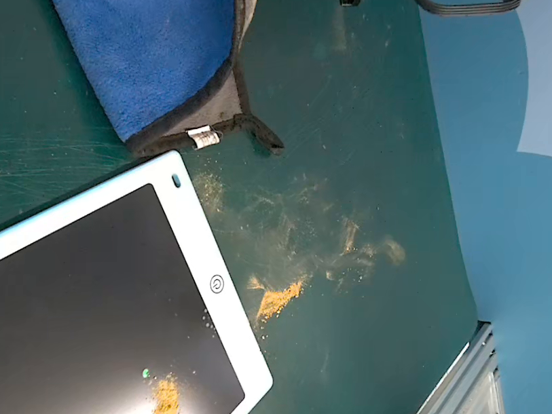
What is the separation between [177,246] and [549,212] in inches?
20.07

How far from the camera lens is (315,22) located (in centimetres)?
42.7

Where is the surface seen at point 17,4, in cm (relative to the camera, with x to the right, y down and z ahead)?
(-13.6, -9.9, 24.7)

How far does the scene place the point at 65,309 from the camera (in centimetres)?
25.2

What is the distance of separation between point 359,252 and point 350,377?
4.48 inches

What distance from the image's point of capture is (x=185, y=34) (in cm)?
28.9

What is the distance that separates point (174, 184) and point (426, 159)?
1.217 feet

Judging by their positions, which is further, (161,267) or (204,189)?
(204,189)

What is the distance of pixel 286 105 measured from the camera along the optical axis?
0.39 m

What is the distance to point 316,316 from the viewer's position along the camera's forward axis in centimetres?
40.4

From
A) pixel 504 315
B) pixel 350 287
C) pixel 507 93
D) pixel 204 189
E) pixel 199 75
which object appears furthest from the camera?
pixel 504 315

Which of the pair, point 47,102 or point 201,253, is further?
point 201,253

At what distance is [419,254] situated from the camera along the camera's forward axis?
1.789 ft

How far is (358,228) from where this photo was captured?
0.46 metres

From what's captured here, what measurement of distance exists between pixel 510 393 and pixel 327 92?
0.56m

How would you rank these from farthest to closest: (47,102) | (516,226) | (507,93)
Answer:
(516,226)
(507,93)
(47,102)

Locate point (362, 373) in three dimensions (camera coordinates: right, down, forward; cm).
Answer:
(8.6, 15.8, 45.0)

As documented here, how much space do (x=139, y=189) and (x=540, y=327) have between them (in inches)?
24.11

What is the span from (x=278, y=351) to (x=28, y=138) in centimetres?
23.2

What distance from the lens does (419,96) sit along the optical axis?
0.56m

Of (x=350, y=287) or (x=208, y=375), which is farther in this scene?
(x=350, y=287)

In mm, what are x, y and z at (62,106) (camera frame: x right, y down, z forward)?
(-119, -52, 259)

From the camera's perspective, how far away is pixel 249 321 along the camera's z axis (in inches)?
13.72
